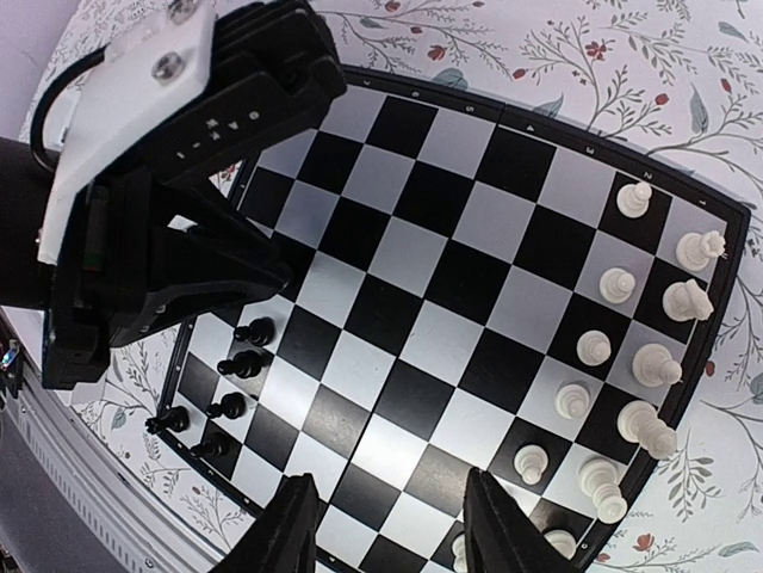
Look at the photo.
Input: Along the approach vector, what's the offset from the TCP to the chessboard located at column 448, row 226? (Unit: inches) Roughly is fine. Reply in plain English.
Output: About 5 inches, forward only.
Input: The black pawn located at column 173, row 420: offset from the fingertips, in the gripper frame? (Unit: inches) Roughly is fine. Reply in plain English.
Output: Move 5 inches to the left, 4 inches down and 4 inches forward.
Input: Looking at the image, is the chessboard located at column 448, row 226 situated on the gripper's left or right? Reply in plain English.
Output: Right for the chessboard located at column 448, row 226.
